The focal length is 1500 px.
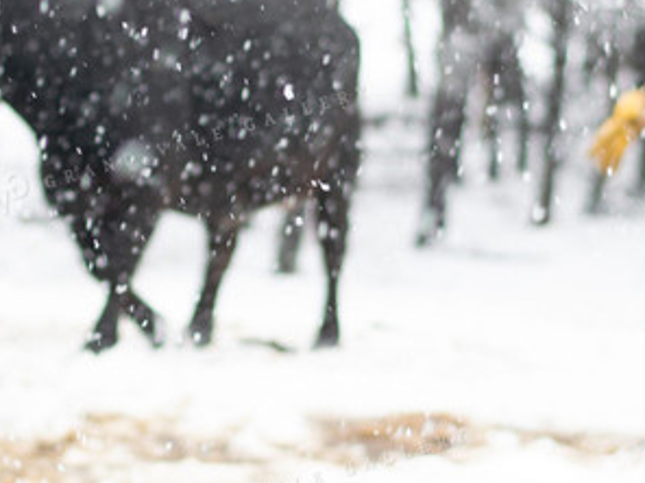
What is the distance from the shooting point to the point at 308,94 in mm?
8838

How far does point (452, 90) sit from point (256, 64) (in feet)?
27.6

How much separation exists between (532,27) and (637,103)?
15166mm

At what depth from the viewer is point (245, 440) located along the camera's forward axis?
6.16m

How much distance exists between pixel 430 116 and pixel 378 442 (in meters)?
12.5

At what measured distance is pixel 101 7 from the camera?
820 cm

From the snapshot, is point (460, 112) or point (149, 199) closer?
point (149, 199)

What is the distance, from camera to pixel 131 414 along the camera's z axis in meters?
6.52

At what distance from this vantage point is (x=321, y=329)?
8.43 metres

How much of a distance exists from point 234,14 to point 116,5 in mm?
785

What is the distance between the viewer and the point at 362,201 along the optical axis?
1937cm

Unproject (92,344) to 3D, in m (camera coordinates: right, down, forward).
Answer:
(-1.21, 0.55, 7.85)

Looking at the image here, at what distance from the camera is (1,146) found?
20.6 m

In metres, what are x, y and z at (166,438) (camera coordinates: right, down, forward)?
(-0.64, 0.81, 6.18)

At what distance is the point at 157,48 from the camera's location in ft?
27.5

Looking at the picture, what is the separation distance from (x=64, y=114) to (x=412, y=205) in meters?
11.4

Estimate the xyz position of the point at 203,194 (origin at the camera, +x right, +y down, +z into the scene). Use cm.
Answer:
(-68, -27, 863)

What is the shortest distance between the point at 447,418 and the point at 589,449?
665 millimetres

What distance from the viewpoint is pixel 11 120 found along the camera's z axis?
78.6 ft
